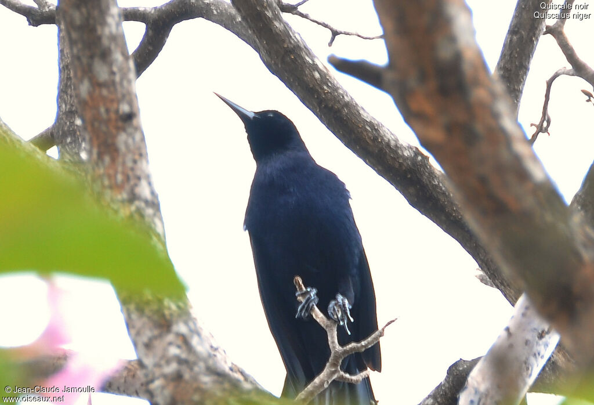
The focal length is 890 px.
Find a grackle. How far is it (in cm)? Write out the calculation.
Position in the image: (312, 253)
Opposite edges: (269, 111), (345, 403)
Size in the image = √((345 − 269)² + (403 − 111)²) = 302 px
Actual size ≈ 21.0 cm
Depth = focal length × actual size / size in the image = 890 × 21.0 / 302 = 61.9 cm
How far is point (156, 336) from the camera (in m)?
0.31
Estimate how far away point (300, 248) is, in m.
0.62
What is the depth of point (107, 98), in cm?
32.0
